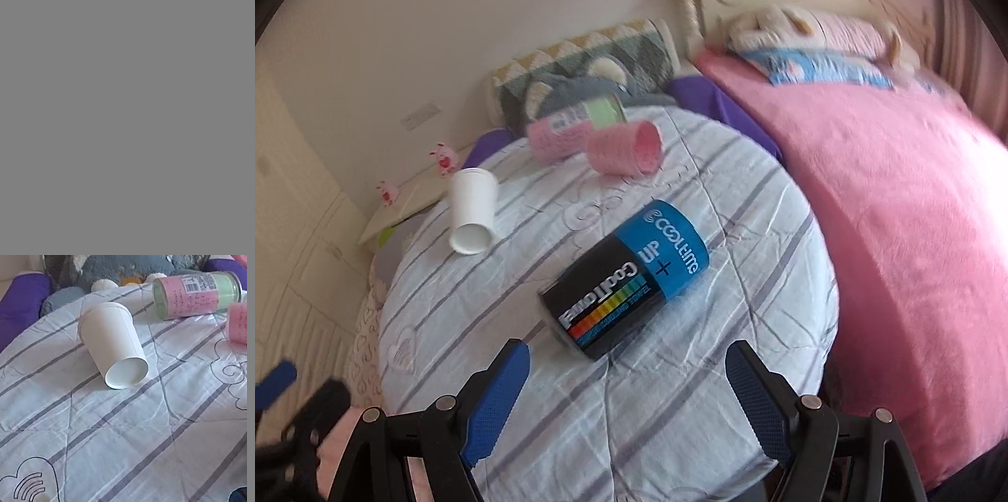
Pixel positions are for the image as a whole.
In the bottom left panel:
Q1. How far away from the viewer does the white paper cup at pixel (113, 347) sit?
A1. ~31.5 centimeters

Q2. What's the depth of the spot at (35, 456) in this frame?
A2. ~27.3 centimeters

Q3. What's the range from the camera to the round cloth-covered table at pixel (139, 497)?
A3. ~23.6 centimeters

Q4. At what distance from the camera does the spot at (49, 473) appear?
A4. ~25.8 centimeters

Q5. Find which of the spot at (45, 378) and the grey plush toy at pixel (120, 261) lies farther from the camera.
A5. The grey plush toy at pixel (120, 261)

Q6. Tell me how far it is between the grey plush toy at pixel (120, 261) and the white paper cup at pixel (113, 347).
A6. ~72.2 centimeters

